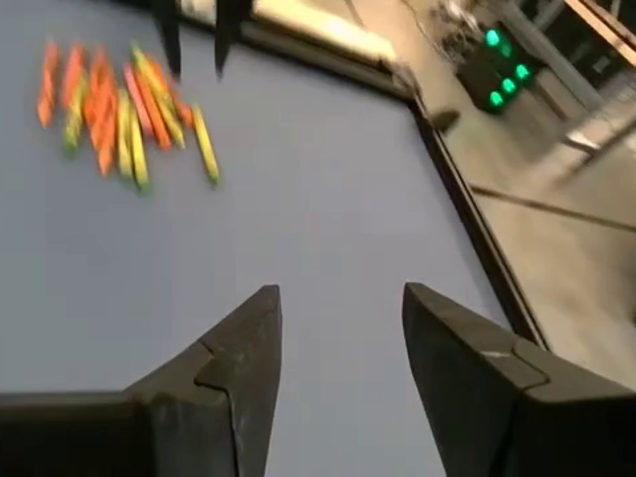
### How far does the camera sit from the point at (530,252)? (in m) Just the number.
2.35

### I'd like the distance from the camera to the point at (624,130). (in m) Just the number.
3.26

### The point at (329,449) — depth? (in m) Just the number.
0.27

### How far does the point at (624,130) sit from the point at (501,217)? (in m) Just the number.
1.65

